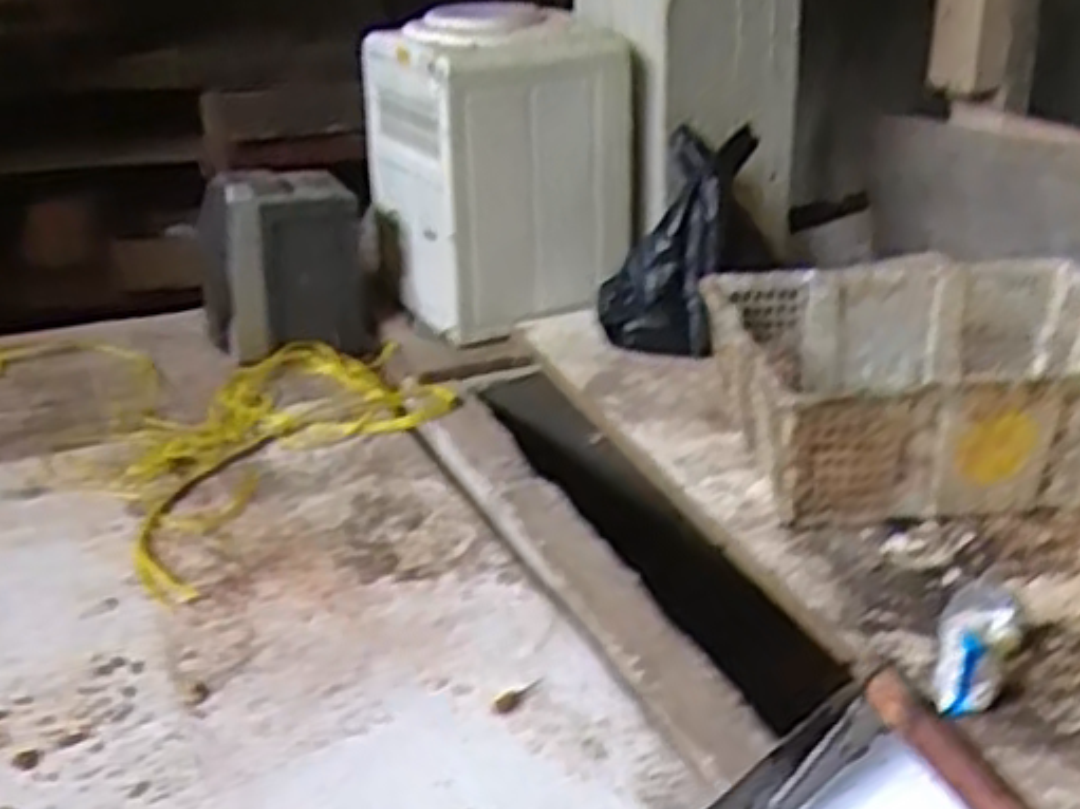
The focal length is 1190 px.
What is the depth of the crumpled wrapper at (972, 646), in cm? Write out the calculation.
Edge pixels: (996, 581), (951, 716)
Actual span ~ 12.0 cm
Span in pixels = sqrt((996 - 951)**2 + (716 - 581)**2) = 142 px
Depth = focal length * actual span / span in pixels = 1190 * 12.0 / 142 = 100.6 cm
